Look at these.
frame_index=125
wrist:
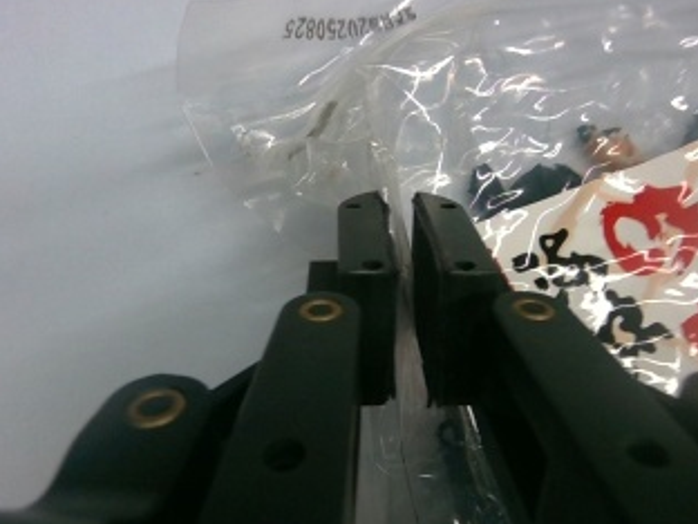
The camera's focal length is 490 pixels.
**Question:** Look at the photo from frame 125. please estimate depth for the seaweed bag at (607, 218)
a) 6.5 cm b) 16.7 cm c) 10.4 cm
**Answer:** c

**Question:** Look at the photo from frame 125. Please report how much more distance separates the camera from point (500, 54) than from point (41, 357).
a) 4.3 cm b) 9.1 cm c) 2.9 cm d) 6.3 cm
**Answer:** a

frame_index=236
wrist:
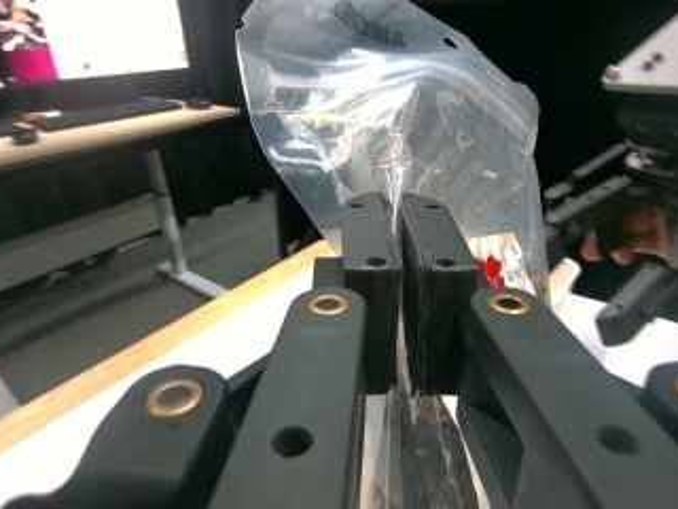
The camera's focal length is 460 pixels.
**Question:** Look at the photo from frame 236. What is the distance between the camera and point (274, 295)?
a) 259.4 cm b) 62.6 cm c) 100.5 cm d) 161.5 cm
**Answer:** b

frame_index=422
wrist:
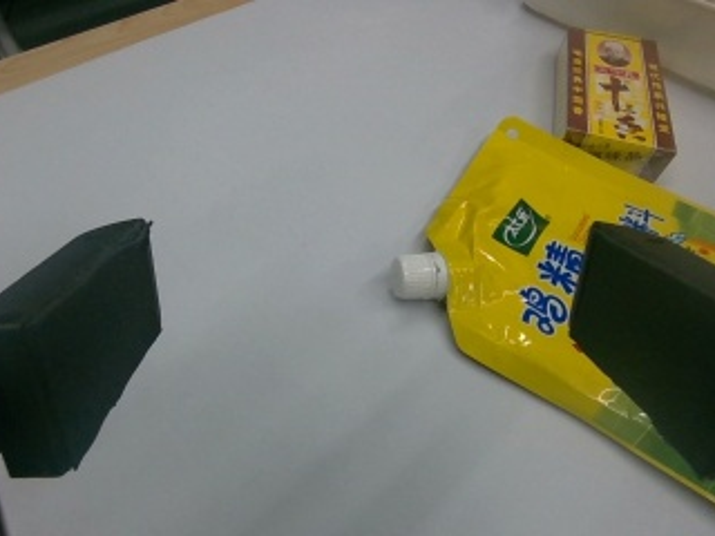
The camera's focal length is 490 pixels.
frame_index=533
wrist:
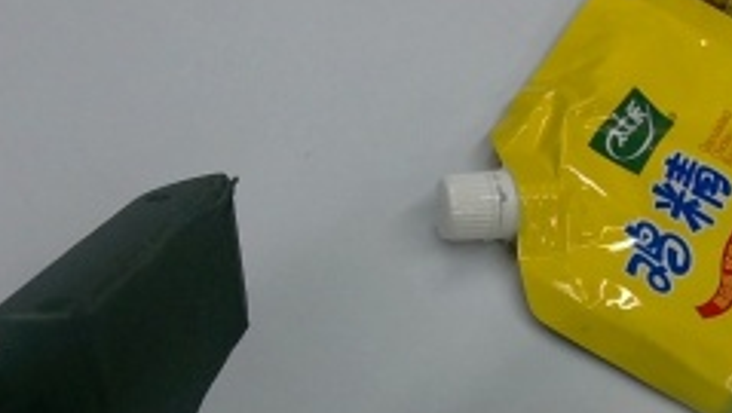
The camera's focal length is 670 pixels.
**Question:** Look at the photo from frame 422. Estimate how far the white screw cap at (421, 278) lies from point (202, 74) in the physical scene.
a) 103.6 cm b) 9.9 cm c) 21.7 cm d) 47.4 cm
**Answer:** c

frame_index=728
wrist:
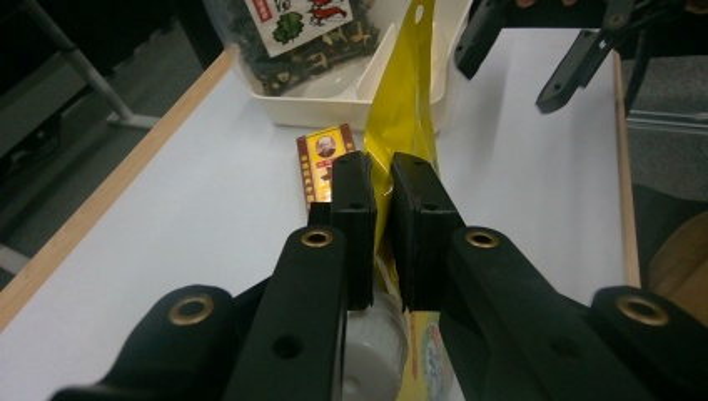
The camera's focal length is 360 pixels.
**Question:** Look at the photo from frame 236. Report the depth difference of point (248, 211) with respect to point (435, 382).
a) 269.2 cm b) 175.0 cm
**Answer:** a

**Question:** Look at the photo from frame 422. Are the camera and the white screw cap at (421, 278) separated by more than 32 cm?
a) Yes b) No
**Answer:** b

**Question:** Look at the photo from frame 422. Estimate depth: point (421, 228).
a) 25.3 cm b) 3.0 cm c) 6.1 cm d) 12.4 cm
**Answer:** a

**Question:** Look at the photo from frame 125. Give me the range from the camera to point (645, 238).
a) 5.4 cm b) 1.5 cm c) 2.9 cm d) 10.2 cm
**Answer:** d

